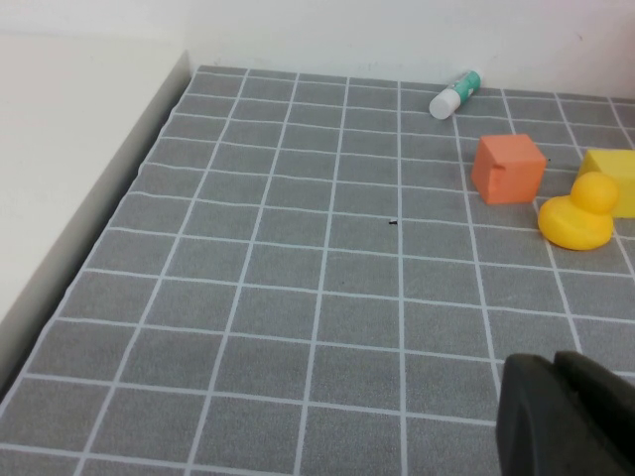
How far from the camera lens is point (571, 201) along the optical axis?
1.319 ft

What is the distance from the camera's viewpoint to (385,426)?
0.299m

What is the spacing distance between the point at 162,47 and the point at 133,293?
33.3 centimetres

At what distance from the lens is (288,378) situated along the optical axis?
32.0 cm

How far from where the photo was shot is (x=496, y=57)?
56.4cm

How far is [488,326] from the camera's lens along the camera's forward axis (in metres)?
0.350

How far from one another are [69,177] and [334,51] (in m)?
0.282

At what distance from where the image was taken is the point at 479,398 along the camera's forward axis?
313 mm

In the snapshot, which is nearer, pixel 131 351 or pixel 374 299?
pixel 131 351

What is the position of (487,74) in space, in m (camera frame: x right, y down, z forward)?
(0.166, -0.164, 0.576)

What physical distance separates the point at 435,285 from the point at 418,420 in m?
0.100

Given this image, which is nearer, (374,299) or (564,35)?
(374,299)

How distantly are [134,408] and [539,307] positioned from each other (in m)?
0.238

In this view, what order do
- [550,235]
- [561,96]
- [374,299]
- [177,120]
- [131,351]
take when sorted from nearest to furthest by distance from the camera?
[131,351] → [374,299] → [550,235] → [177,120] → [561,96]

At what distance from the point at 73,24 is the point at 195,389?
1.478 ft

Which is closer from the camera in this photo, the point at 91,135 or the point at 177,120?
the point at 91,135

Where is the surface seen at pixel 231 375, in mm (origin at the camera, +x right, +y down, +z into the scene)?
(-44, 69, 320)

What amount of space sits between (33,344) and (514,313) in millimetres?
281

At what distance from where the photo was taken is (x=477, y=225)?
42.2 centimetres

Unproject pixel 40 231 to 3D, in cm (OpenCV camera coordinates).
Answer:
(-17.6, -0.9, 38.8)

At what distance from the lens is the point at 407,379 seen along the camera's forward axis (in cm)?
32.1

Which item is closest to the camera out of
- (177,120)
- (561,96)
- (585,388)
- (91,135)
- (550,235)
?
(585,388)

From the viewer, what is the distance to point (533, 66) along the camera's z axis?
0.566m
